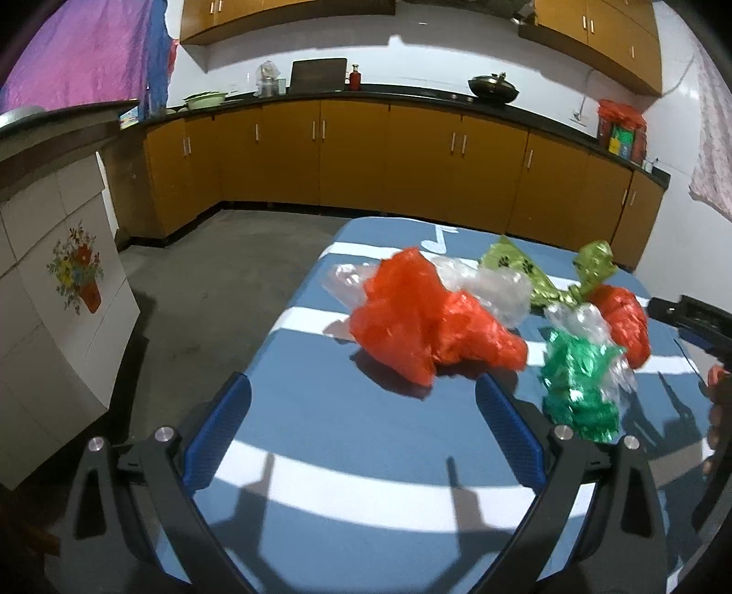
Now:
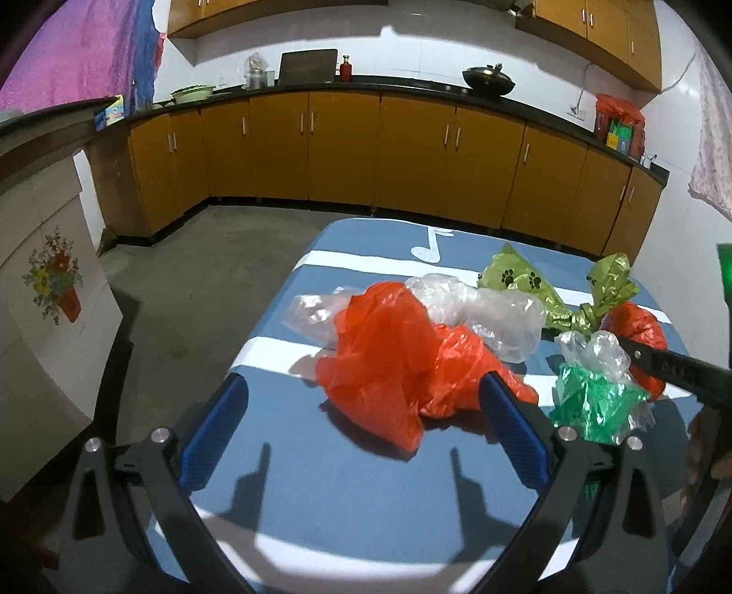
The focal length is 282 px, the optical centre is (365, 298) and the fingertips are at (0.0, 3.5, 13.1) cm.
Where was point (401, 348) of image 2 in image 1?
[418, 297]
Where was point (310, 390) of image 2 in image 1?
[341, 346]
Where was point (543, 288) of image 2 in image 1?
[535, 273]
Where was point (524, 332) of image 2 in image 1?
[515, 300]
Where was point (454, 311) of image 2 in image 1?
[457, 284]
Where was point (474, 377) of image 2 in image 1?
[474, 328]
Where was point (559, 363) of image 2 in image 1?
[548, 332]
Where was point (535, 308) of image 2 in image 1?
[523, 279]
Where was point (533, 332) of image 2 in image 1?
[523, 300]
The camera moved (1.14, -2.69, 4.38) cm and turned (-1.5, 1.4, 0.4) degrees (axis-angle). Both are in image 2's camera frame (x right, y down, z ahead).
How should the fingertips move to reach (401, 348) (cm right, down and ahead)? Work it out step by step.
Same point in image 1: (418, 297)
Lens distortion: small
With the camera's turn undone = (418, 297) rotated by (1.5, -1.4, -0.4) degrees = (411, 289)
Shift in y = 289 - 348 = -59 px
Pixels from centre = 289 - 298 = -9 px
Depth = (focal length * move down - pixels from centre * move ahead) / shift = (282 * (-2.69) - (-9) * 4.38) / (-59) = (-758.58 - (-39.42)) / (-59) = -719.16 / (-59) = 12.2 cm
Right of the camera = (x - centre x) * depth / focal length = (401 - 365) * 12.2 / 282 = 1.6 cm
Down from the camera = (y - centre y) * depth / focal length = (348 - 298) * 12.2 / 282 = 2.2 cm
From the fingertips = (right, down, depth) - fingertips = (1.6, 2.2, 12.2) - (0.0, 3.5, 13.1) = (1.6, -1.3, -0.9) cm
Would the fingertips close on that exact spot? maybe
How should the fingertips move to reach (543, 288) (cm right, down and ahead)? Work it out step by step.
Same point in image 1: (535, 273)
Lens distortion: too large to triangulate
Depth ≈ 23.0 cm
Right of the camera ≈ 16.9 cm
Down from the camera ≈ -1.0 cm
From the fingertips = (right, down, depth) - fingertips = (16.9, -1.0, 23.0) - (0.0, 3.5, 13.1) = (16.9, -4.5, 9.9) cm
Would the fingertips close on that exact spot? no
